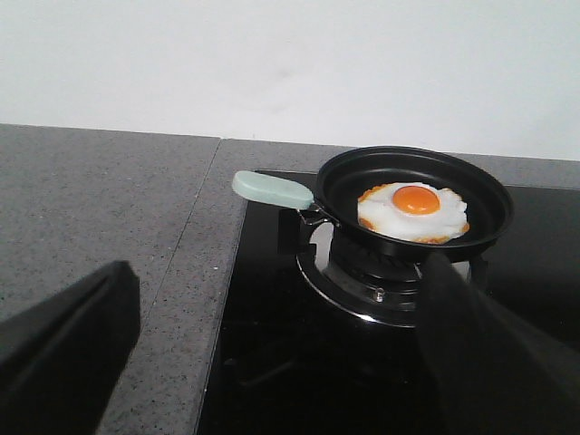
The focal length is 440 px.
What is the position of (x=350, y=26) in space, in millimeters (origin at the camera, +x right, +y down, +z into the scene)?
(77, -220, 575)

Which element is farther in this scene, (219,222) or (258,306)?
(219,222)

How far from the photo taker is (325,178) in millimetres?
405

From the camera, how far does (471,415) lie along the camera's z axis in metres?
0.085

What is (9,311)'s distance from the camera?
1.193 feet

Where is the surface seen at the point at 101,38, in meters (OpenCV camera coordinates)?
(-0.251, -0.210, 0.593)

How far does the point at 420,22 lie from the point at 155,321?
1.550ft

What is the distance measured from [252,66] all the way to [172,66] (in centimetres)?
10.9

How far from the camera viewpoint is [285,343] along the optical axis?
1.136ft

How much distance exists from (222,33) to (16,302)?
39.3 centimetres

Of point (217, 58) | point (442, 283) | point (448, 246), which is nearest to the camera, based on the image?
point (442, 283)

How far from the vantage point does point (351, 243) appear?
39.7cm

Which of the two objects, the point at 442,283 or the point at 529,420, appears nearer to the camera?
the point at 529,420

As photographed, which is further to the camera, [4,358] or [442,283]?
[442,283]

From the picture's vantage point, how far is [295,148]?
2.149 ft

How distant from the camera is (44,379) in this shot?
71mm

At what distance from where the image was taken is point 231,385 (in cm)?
31.2

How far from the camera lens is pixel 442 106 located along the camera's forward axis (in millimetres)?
633

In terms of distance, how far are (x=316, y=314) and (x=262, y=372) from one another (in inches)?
2.80

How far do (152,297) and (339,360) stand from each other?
167mm

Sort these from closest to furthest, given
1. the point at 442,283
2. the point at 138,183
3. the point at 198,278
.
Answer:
the point at 442,283 < the point at 198,278 < the point at 138,183

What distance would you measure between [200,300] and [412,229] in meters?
0.189

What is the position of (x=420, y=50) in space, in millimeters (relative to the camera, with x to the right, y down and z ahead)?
(172, -194, 590)
